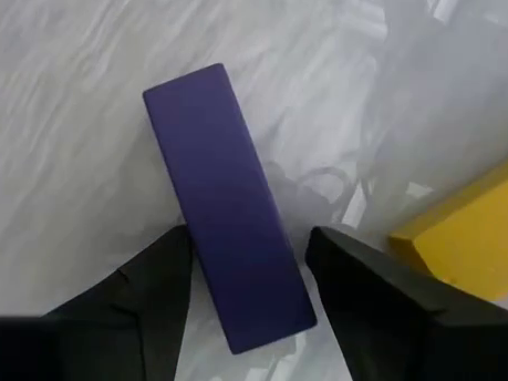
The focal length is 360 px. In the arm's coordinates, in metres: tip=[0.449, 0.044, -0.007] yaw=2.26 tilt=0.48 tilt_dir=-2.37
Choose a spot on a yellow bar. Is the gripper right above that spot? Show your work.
Yellow bar: pixel (496, 222)
Going straight down, the gripper lands at: (246, 242)
Gap right in the picture ~ 0.060 m
Gap up in the picture ~ 0.006 m
Picture right, in the arm's axes = (cos(yaw), sin(yaw)) = (cos(2.26), sin(2.26)) = (-0.636, 0.772)
Picture up, in the arm's axes = (-sin(yaw), cos(yaw)) = (-0.772, -0.636)
Move = gap right * picture right + gap up * picture up = 0.060 * (-0.636, 0.772) + 0.006 * (-0.772, -0.636) = (-0.043, 0.043) m
Goal = tip + move = (0.449, 0.044) + (-0.043, 0.043) = (0.406, 0.087) m
Length of the move = sqrt((-0.043)**2 + 0.043**2) = 0.061 m
Lined up (within 0.02 m)? 0.061 >= 0.02, so no
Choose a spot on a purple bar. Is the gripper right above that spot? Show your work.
Purple bar: pixel (226, 204)
Going straight down, the gripper lands at: (246, 242)
Gap right in the picture ~ -0.005 m
Gap up in the picture ~ 0.011 m
Picture right, in the arm's axes = (cos(yaw), sin(yaw)) = (cos(2.26), sin(2.26)) = (-0.636, 0.772)
Picture up, in the arm's axes = (-sin(yaw), cos(yaw)) = (-0.772, -0.636)
Move = gap right * picture right + gap up * picture up = -0.005 * (-0.636, 0.772) + 0.011 * (-0.772, -0.636) = (-0.005, -0.011) m
Goal = tip + move = (0.449, 0.044) + (-0.005, -0.011) = (0.444, 0.033) m
Length of the move = sqrt((-0.005)**2 + (-0.011)**2) = 0.012 m
Lined up (within 0.02 m)? 0.012 < 0.02, so yes
